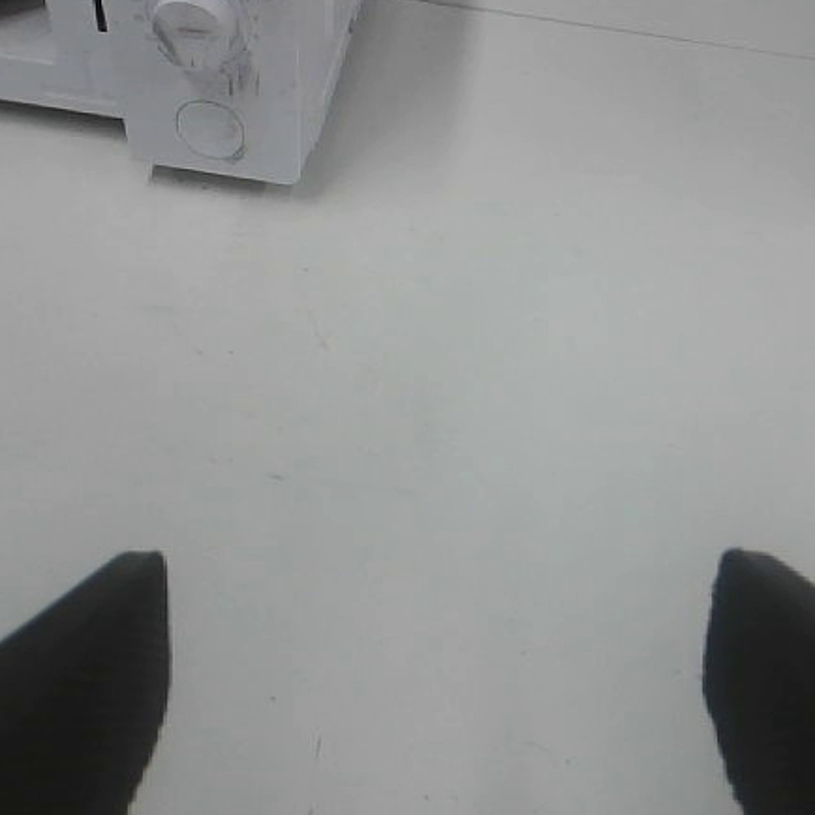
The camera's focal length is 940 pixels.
Exceeds 2.7 inches in width: the round button at pixel <211, 130>?
[A] No
[B] Yes
Answer: [A]
